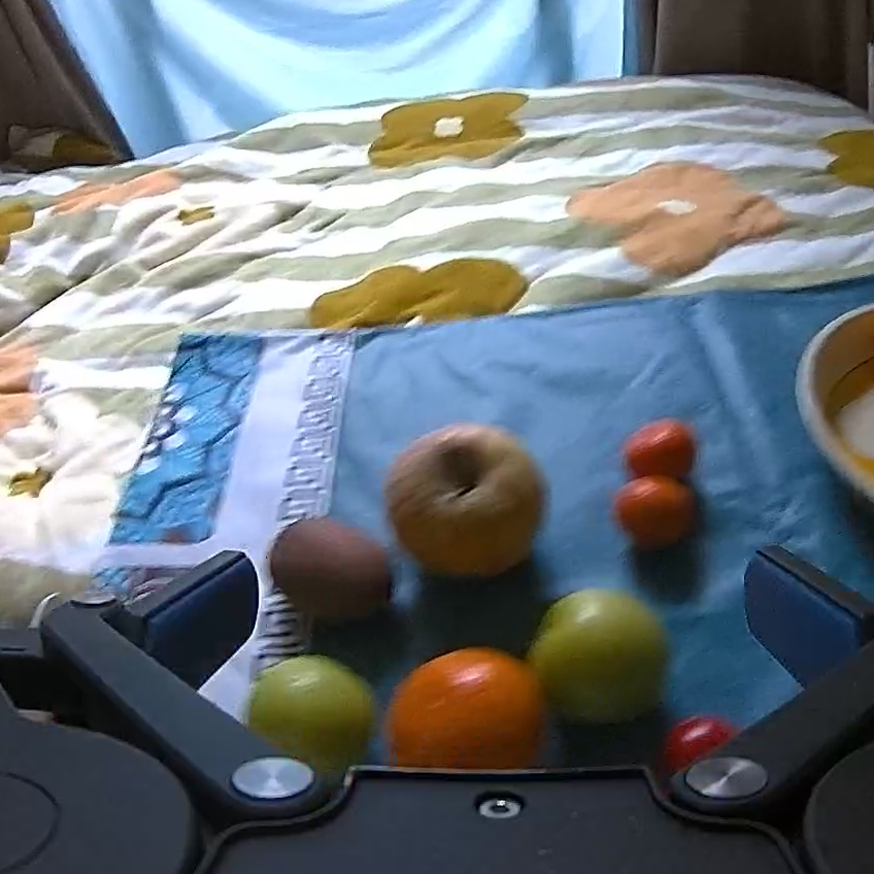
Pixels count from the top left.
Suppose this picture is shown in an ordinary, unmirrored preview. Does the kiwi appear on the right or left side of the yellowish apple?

left

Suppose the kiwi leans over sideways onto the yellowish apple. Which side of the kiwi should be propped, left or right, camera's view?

right

